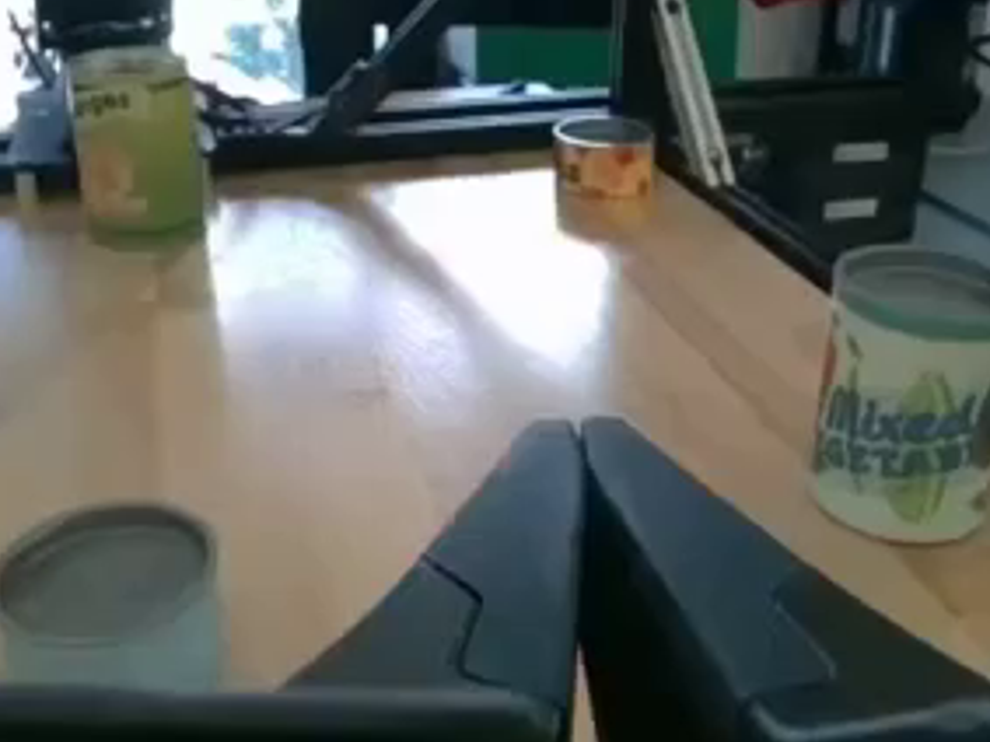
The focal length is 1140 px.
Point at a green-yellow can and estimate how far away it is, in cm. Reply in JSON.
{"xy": [141, 155], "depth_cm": 60.7}
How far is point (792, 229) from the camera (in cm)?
65.7
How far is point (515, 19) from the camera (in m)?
0.935
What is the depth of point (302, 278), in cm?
59.3
